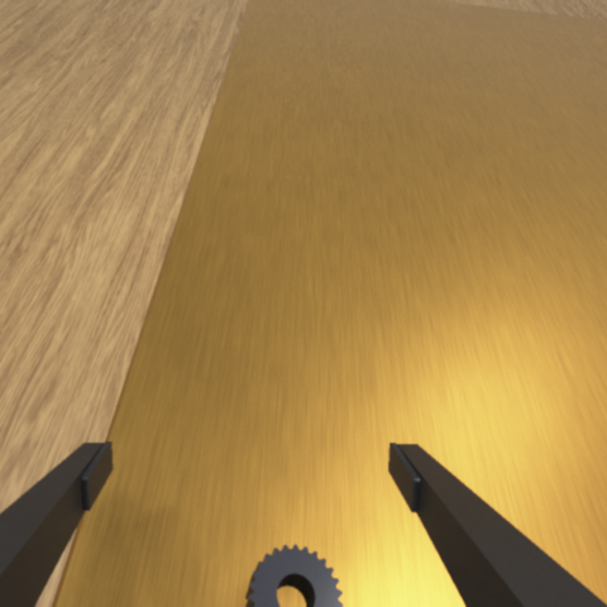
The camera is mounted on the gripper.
> In which lateral direction, left or right, does the spot at <397, 368> sit relative to the gripper?
Right.
> How far left/right must the TCP travel to sit in line with the spot at <440, 323>? A rough figure will do. Don't use digits.
Right: nine centimetres.
> how far do the fingers have to go forward to get to the spot at <440, 323>
A rough figure will do. Don't use digits.
Nine centimetres.
> Quick one: lateral offset from the jaws to the spot at <530, 496>? A rough figure will do. Don't use digits.
Right: eleven centimetres.
